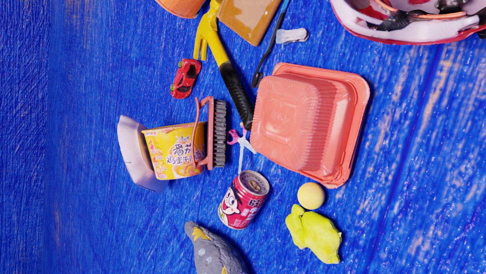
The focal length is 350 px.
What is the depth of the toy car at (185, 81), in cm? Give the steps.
Edges: (192, 59), (177, 98)
True span across the view ≈ 9.7 cm
Apparent span = √((192 - 177)² + (98 - 59)²) = 42 px
Distance = focal length · true span / apparent span = 350 · 9.7 / 42 = 80.8 cm
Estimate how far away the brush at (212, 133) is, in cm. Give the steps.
Edges: (209, 96), (208, 170)
True span across the view ≈ 14.7 cm
Apparent span = √((209 - 208)² + (170 - 96)²) = 74 px
Distance = focal length · true span / apparent span = 350 · 14.7 / 74 = 69.5 cm
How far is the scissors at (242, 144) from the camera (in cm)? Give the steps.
Edges: (242, 121), (238, 173)
True span across the view ≈ 9.6 cm
Apparent span = √((242 - 238)² + (173 - 121)²) = 52 px
Distance = focal length · true span / apparent span = 350 · 9.6 / 52 = 64.6 cm
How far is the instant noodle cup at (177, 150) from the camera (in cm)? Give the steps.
Edges: (141, 132), (204, 132)
True span across the view ≈ 13.7 cm
Apparent span = 204 - 141 = 63 px
Distance = focal length · true span / apparent span = 350 · 13.7 / 63 = 76.1 cm
